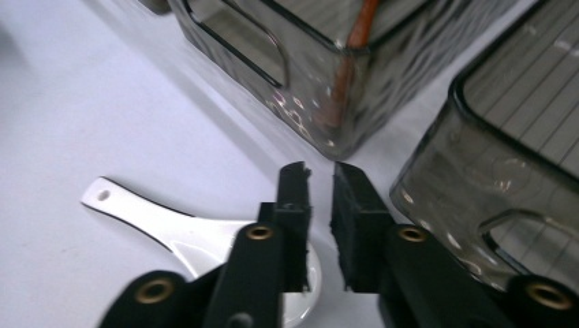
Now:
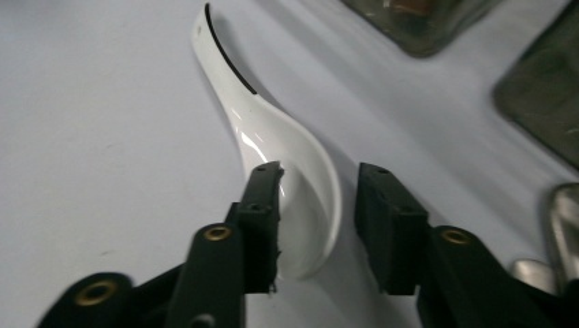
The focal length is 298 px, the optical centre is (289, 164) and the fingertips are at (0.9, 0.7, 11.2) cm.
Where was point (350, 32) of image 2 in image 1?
[279, 136]
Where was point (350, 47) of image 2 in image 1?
[281, 151]
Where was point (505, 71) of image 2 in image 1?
[402, 170]
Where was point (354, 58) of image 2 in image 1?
[283, 160]
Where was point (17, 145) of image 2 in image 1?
out of view
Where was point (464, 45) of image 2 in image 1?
[371, 148]
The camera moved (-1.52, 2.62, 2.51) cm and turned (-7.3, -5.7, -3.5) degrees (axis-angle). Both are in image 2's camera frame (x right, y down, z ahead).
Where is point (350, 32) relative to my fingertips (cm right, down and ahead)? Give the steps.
Same point in image 1: (279, 136)
Lens distortion: small
Corrected for the turn = (279, 136) rotated by (7.3, 5.7, 3.5) degrees = (312, 97)
Disparity in y = 97 − 32 = 65 px
Pixels from centre = 97 − 164 = -67 px
Depth = (focal length × move down − pixels from centre × move ahead) ÷ disparity = (298 × 2.62 − (-67) × 2.51) ÷ 65 = (780.76 − (-168.17)) ÷ 65 = 948.93 ÷ 65 = 14.6 cm
Right of the camera = (x − centre x) × depth ÷ focal length = (350 − 289) × 14.6 ÷ 298 = 3.0 cm
Down from the camera = (y − centre y) × depth ÷ focal length = (32 − 164) × 14.6 ÷ 298 = -6.5 cm
From the fingertips = (right, down, depth) − fingertips = (3.0, -6.5, 14.6) − (0.9, 0.7, 11.2) = (2.1, -7.2, 3.4) cm
Between the fingers? no
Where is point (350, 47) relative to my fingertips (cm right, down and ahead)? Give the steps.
Same point in image 1: (281, 151)
Lens distortion: small
Corrected for the turn = (281, 151) rotated by (7.3, 5.7, 3.5) degrees = (313, 113)
Disparity in y = 113 − 47 = 66 px
Pixels from centre = 113 − 164 = -51 px
Depth = (focal length × move down − pixels from centre × move ahead) ÷ disparity = (298 × 2.62 − (-51) × 2.51) ÷ 66 = (780.76 − (-128.01)) ÷ 66 = 908.77 ÷ 66 = 13.8 cm
Right of the camera = (x − centre x) × depth ÷ focal length = (350 − 289) × 13.8 ÷ 298 = 2.8 cm
Down from the camera = (y − centre y) × depth ÷ focal length = (47 − 164) × 13.8 ÷ 298 = -5.4 cm
From the fingertips = (right, down, depth) − fingertips = (2.8, -5.4, 13.8) − (0.9, 0.7, 11.2) = (1.9, -6.1, 2.6) cm
Between the fingers? no
